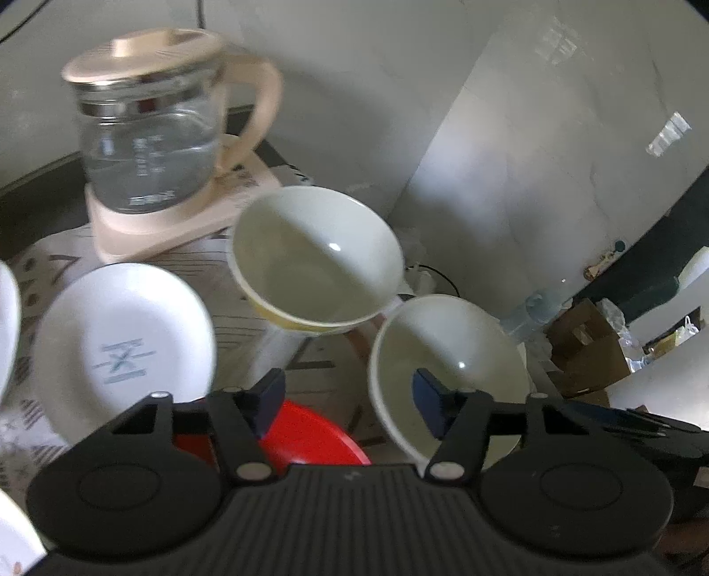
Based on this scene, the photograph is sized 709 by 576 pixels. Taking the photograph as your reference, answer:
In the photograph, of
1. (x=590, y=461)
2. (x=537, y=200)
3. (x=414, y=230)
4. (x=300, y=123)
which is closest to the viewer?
(x=590, y=461)

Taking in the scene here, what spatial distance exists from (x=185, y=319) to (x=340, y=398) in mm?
154

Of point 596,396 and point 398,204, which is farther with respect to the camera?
point 398,204

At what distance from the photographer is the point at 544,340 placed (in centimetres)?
100.3

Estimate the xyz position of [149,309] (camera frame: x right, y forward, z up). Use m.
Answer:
(-0.183, 0.263, -0.013)

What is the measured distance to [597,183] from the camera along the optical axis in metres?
0.559

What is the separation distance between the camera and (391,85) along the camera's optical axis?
1.886ft

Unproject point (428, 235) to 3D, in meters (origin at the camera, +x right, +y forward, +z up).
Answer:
(0.249, 1.023, 0.190)

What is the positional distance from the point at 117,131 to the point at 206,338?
18.7 centimetres

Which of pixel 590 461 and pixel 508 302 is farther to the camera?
pixel 508 302

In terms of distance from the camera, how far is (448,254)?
3.263 feet

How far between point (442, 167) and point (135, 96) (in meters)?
0.847

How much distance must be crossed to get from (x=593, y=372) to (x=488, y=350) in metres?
0.864

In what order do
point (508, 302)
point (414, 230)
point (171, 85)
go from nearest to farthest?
point (171, 85) → point (508, 302) → point (414, 230)

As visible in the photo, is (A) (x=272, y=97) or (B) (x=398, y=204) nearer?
(A) (x=272, y=97)

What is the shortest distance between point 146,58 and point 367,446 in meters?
0.373

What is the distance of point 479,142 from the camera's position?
0.750 m

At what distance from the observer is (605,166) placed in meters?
0.524

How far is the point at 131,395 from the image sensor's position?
22.5 centimetres

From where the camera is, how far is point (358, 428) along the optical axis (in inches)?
10.97

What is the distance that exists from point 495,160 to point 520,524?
34.19 inches

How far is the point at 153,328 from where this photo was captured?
0.850ft

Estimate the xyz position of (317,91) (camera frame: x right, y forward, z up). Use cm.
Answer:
(-5.5, 48.6, 34.8)
